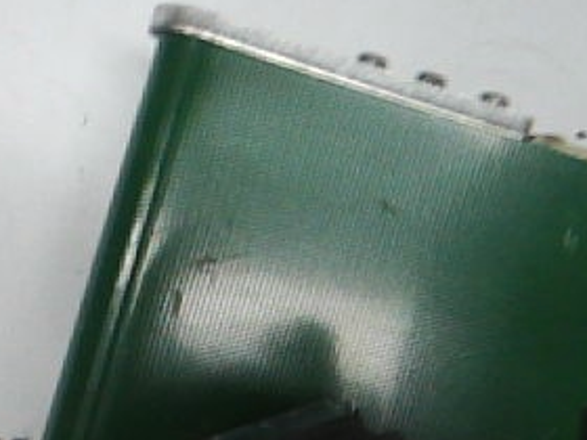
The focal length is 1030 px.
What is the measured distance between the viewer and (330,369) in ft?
0.699

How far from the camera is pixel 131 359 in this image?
0.206m

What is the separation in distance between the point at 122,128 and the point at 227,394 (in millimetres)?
95

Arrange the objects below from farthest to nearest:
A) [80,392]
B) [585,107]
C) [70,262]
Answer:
[585,107] → [70,262] → [80,392]

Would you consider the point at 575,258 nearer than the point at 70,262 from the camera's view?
Yes

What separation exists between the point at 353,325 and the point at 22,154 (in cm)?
10.9

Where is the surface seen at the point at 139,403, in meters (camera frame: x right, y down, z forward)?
(-0.031, 0.037, 0.206)

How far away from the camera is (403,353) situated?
216mm

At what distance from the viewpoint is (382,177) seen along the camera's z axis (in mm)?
216

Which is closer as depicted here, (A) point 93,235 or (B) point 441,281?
(B) point 441,281

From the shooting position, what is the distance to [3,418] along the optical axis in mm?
268

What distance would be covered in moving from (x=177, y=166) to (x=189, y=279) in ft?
0.075

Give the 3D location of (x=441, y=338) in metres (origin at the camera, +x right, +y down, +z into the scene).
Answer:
(0.031, 0.025, 0.217)

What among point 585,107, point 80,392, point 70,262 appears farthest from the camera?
point 585,107

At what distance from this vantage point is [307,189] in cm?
21.3

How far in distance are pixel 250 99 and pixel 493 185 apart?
5.5 cm

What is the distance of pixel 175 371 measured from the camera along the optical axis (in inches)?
8.18

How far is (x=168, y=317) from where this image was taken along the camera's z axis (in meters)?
0.208

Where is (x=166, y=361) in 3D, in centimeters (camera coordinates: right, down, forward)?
(-2.6, 2.9, 20.8)

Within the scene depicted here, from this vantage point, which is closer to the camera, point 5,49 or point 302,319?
point 302,319

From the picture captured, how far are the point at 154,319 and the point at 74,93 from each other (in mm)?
91

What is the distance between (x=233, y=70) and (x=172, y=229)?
0.113ft

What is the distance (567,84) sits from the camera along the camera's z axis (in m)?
0.296
